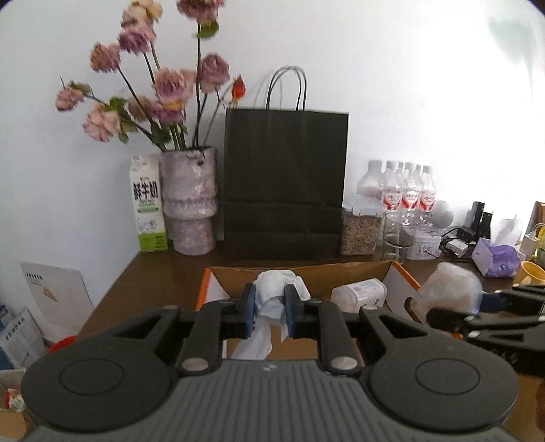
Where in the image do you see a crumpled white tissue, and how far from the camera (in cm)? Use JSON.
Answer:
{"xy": [272, 299], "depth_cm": 13.0}

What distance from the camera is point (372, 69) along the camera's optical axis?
515 mm

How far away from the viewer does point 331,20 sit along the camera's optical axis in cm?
46.3

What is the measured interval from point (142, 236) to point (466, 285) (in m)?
0.616

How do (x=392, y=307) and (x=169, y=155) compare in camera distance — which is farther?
(x=169, y=155)

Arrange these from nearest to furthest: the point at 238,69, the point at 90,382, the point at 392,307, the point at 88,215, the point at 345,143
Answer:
the point at 90,382 < the point at 392,307 < the point at 345,143 < the point at 238,69 < the point at 88,215

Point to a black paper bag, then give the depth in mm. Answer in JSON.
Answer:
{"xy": [284, 180], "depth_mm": 517}

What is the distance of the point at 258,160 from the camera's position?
50.4cm

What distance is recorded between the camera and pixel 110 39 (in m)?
0.447

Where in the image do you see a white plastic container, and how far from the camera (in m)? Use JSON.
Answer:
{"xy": [360, 294], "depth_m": 0.345}

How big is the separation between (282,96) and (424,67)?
0.419 metres

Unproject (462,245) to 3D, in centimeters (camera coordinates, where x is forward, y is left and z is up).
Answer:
(58.1, -55.5, -5.1)

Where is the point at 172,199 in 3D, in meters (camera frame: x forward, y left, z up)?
(0.509, 0.207, 0.061)

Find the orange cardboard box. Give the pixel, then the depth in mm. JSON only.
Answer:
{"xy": [402, 275], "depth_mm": 387}

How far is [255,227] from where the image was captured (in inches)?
21.65

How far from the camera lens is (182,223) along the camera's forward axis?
544 millimetres

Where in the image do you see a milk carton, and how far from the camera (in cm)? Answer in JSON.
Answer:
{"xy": [148, 207], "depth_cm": 53.8}

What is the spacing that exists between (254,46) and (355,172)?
16.10 inches

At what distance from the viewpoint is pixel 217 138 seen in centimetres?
56.4

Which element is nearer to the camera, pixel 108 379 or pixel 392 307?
pixel 108 379

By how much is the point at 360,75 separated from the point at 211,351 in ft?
2.173

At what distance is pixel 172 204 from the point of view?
1.694ft
